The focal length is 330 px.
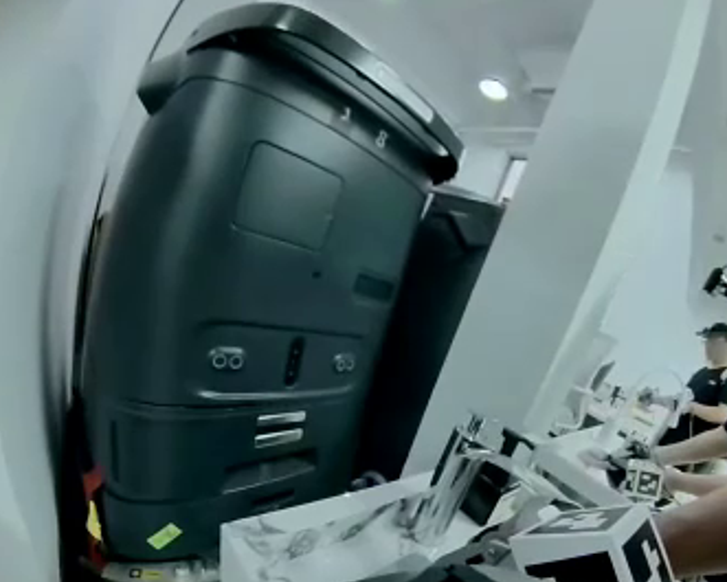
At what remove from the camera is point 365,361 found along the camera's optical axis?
0.70 m

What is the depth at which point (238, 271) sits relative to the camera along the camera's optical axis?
50.1 cm

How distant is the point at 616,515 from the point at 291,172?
54.5cm

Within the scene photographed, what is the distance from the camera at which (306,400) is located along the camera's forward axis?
62.1cm

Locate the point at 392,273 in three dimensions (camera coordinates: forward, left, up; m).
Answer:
(0.696, -0.057, 0.036)

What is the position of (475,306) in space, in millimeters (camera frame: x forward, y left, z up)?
(717, -244, -27)

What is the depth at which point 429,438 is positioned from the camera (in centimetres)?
72.3

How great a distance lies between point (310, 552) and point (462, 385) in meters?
0.51

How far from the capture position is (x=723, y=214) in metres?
2.03

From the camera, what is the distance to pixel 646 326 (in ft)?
11.47

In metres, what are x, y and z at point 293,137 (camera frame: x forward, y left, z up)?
(0.500, 0.104, 0.222)

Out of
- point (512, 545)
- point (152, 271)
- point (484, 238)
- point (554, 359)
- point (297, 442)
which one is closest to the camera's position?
point (512, 545)

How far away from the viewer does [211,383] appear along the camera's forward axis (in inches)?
19.83

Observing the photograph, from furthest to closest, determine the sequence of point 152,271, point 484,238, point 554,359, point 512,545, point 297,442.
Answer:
point 484,238 > point 297,442 > point 554,359 > point 152,271 > point 512,545

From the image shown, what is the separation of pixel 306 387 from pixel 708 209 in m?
3.62

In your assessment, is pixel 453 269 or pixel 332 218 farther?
pixel 453 269

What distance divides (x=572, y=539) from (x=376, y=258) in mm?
588

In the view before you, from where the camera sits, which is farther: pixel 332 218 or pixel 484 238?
pixel 484 238

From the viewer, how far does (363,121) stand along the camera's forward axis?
56.0cm

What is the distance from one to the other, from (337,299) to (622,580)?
0.57 m

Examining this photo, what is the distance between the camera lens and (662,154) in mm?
591

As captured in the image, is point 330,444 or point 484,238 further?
point 484,238

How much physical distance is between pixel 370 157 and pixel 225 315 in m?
0.34
